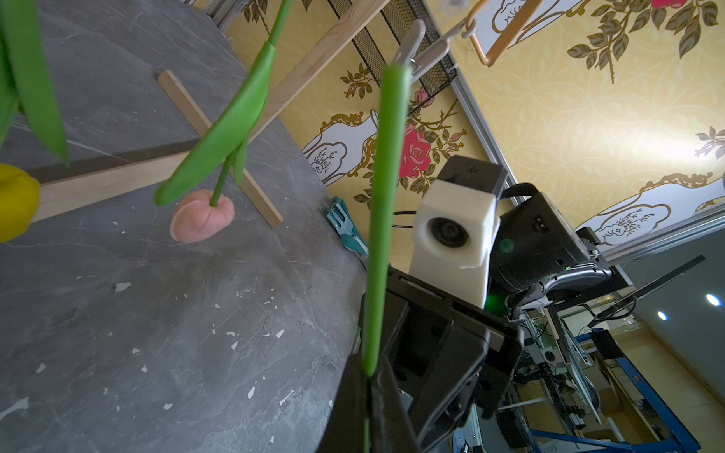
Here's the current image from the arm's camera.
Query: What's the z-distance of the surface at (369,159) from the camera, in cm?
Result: About 72.3cm.
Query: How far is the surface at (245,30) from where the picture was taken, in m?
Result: Maybe 0.662m.
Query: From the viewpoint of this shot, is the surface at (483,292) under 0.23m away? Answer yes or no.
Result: Yes
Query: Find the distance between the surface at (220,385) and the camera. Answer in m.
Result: Its depth is about 0.281m.
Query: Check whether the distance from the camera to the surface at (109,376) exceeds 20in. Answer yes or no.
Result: No
